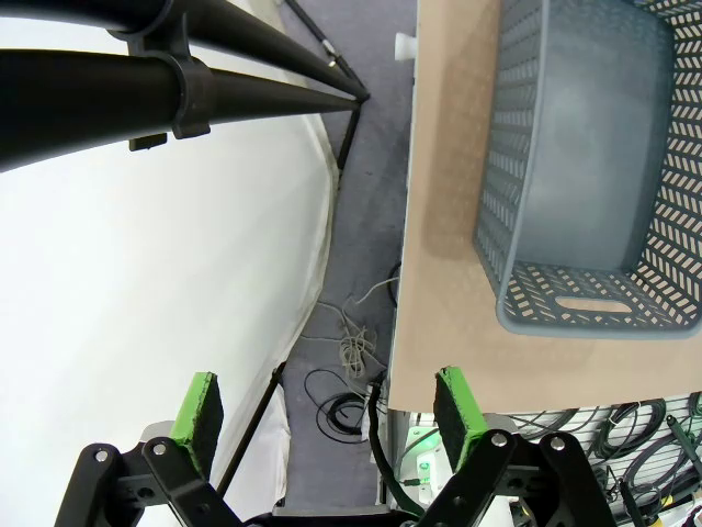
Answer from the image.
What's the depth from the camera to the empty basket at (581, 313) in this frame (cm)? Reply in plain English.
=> Relative to the camera, the empty basket at (581, 313) sits at a depth of 27.9 centimetres.
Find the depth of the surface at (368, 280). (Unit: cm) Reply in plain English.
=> The camera is separated from the surface at (368, 280) by 135.5 centimetres.
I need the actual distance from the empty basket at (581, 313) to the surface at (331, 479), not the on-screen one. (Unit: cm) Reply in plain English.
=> Between the empty basket at (581, 313) and the surface at (331, 479), the distance is 178.3 centimetres.
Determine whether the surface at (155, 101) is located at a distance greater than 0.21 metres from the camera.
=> No.
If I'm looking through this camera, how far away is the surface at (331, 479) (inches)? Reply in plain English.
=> In this image, the depth of the surface at (331, 479) is roughly 69.0 inches.
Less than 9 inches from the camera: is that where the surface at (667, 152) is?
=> No.
